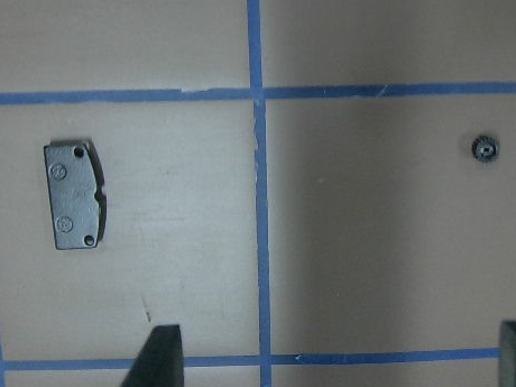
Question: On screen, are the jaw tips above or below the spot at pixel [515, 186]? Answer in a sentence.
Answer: The jaw tips appear below the spot at pixel [515, 186] in the frame.

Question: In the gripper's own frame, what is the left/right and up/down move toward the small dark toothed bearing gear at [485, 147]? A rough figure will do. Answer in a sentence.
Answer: Correction is 144 mm right and 25 mm up.

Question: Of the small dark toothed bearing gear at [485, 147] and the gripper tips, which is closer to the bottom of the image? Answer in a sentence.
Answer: The gripper tips are nearer the bottom of the image than the small dark toothed bearing gear at [485, 147].

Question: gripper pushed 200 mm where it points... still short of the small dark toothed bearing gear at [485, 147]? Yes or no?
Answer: yes

